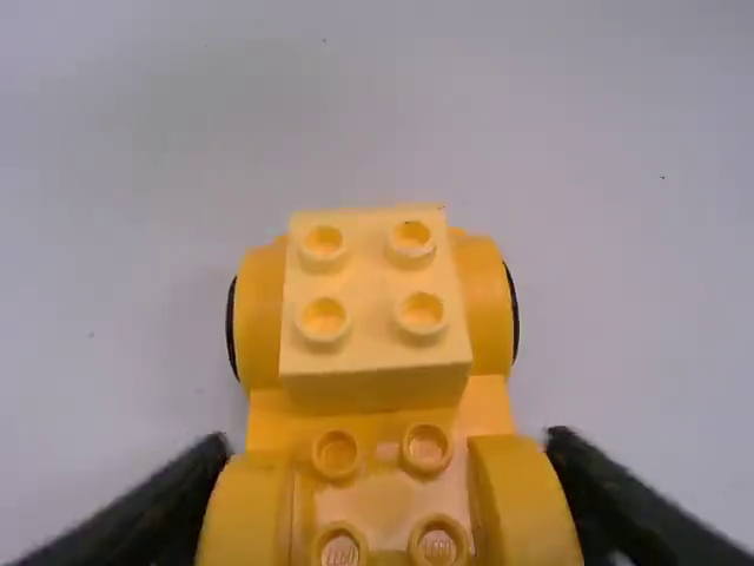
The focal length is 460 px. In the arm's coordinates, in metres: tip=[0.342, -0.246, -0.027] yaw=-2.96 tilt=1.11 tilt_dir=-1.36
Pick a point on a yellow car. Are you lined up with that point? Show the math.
Yellow car: at (384, 501)
Where the gripper would land if lowered vertically: (389, 454)
Gap right in the picture: about 0.000 m
Gap up in the picture: about -0.012 m
Picture right, in the arm's axes = (cos(yaw), sin(yaw)) = (cos(-2.96), sin(-2.96)) = (-0.984, -0.181)
Picture up, in the arm's axes = (-sin(yaw), cos(yaw)) = (0.181, -0.984)
Move = gap right * picture right + gap up * picture up = 0.000 * (-0.984, -0.181) + (-0.012) * (0.181, -0.984) = (-0.002, 0.012) m
Target = tip + move = (0.342, -0.246) + (-0.002, 0.012) = (0.340, -0.234) m
Length of the move = sqrt((-0.002)^2 + 0.012^2) = 0.012 m
Lined up (within 0.02 m)? 0.012 < 0.02, so yes
